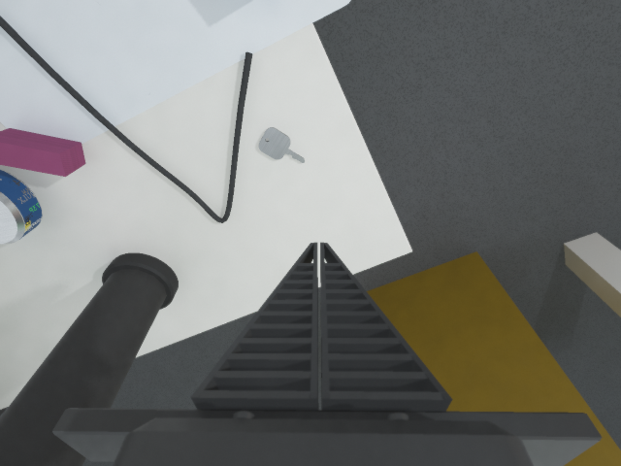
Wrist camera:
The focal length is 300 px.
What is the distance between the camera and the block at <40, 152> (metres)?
Its depth is about 0.280 metres.
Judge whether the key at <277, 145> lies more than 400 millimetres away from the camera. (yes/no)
No.
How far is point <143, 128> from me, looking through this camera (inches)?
11.8 inches, roughly.
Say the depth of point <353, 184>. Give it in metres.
Depth: 0.335 metres.
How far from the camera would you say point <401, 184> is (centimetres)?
Its depth is about 105.3 centimetres.
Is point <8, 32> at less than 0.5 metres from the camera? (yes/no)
Yes.
